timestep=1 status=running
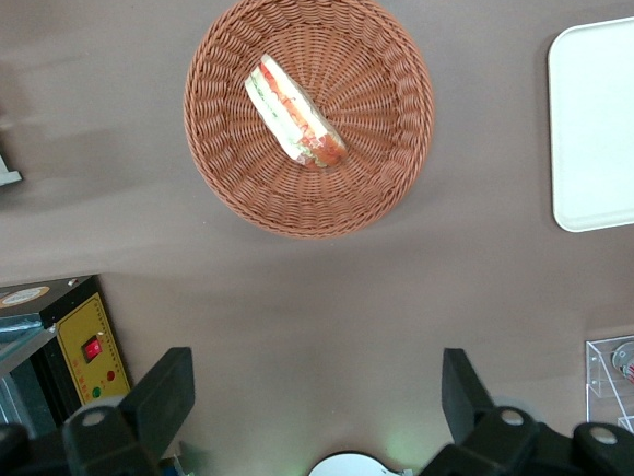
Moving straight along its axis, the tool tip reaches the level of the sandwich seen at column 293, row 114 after 30.7 cm.
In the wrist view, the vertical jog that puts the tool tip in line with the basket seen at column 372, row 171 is 4.9 cm up.
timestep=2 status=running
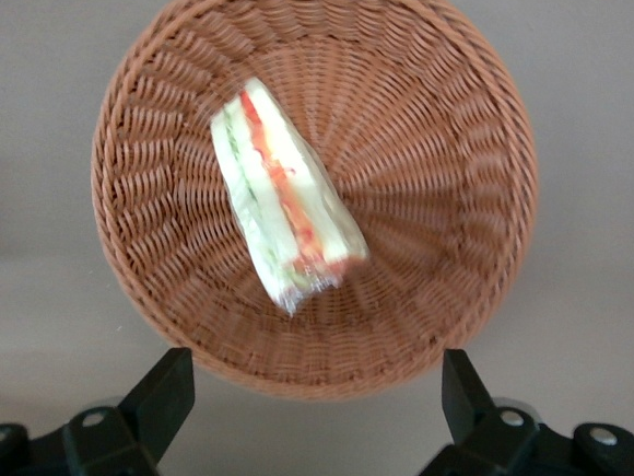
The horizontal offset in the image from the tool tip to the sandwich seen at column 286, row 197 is 2.3 cm to the left.
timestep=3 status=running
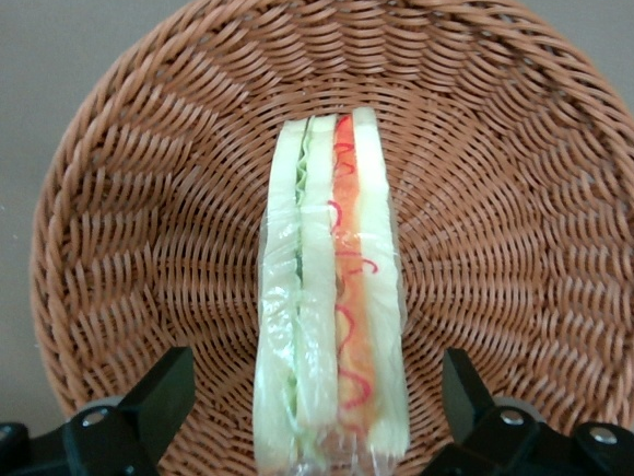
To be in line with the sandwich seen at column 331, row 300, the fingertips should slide 0.5 cm to the right.
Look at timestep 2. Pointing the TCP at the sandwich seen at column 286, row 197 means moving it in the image up.
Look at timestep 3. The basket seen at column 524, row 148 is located 14.9 cm from the end effector's fingertips.
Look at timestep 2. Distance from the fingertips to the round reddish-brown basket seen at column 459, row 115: 20.3 cm.
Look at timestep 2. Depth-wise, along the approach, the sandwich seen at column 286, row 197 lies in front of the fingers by 7.7 cm.
